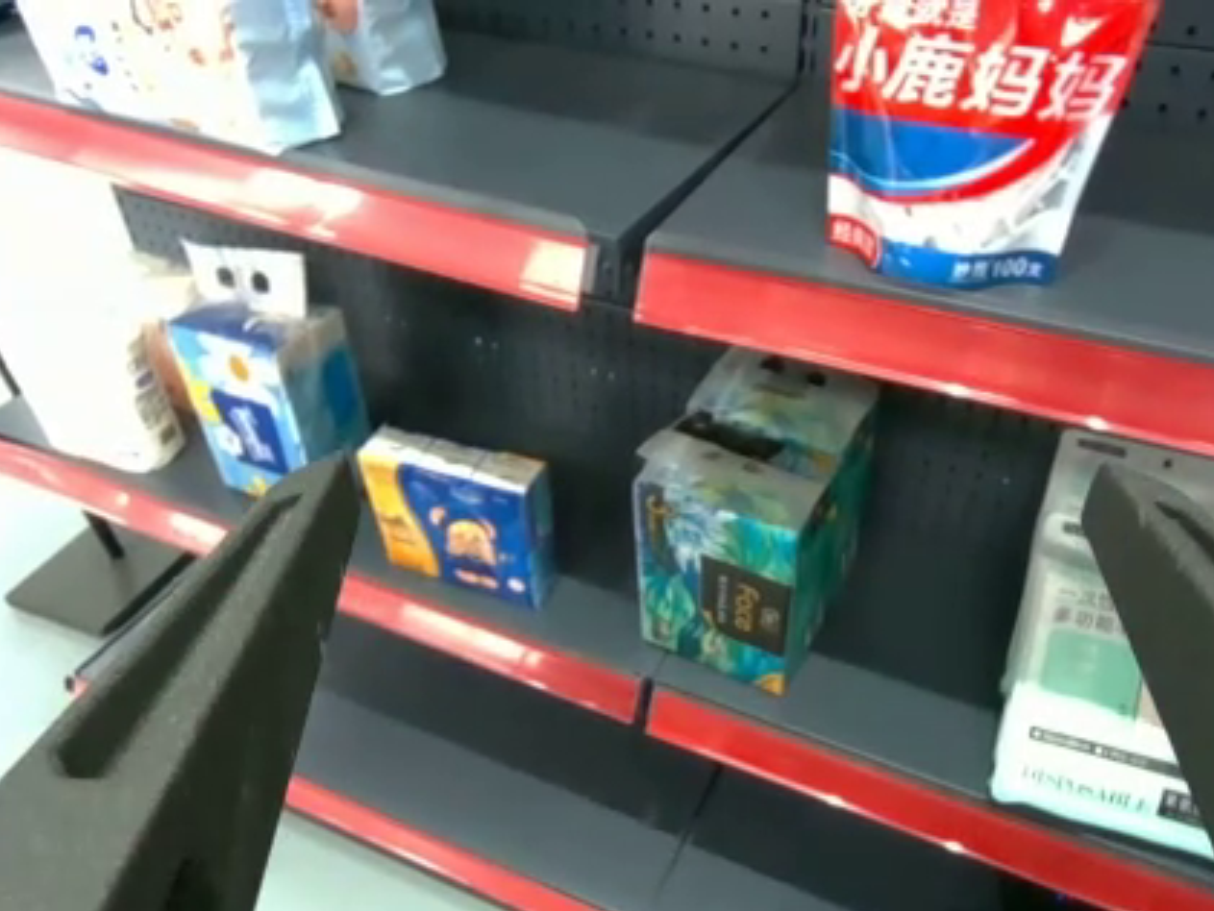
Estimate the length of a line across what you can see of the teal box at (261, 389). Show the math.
Physical size: about 15.1 cm
Edges: (198, 411), (350, 358)
Apparent size = sqrt((350 - 198)^2 + (411 - 358)^2) = 161 px
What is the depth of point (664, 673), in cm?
78.1
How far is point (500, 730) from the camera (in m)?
1.15
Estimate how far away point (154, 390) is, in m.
0.93
